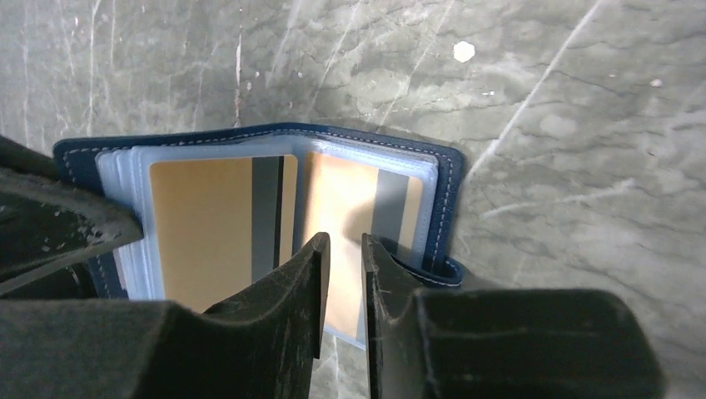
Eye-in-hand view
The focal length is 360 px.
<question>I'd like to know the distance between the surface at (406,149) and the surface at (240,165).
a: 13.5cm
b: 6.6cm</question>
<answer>b</answer>
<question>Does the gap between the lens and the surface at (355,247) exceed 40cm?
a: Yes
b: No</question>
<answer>b</answer>
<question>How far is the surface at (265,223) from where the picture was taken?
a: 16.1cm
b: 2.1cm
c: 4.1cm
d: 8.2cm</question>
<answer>a</answer>
